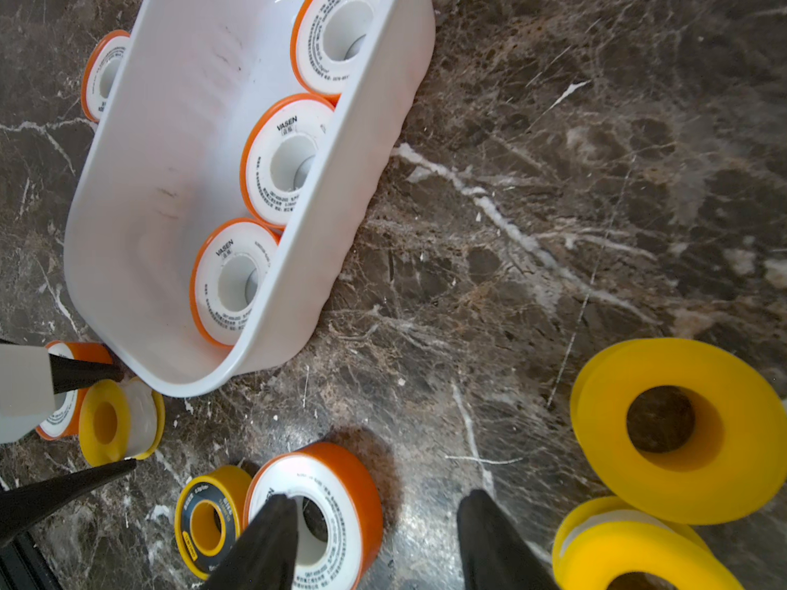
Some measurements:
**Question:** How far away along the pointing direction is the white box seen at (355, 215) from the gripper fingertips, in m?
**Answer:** 0.126 m.

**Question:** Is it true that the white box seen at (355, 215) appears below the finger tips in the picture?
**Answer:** No.

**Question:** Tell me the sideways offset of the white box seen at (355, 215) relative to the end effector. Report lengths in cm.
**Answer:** 1.3 cm left.

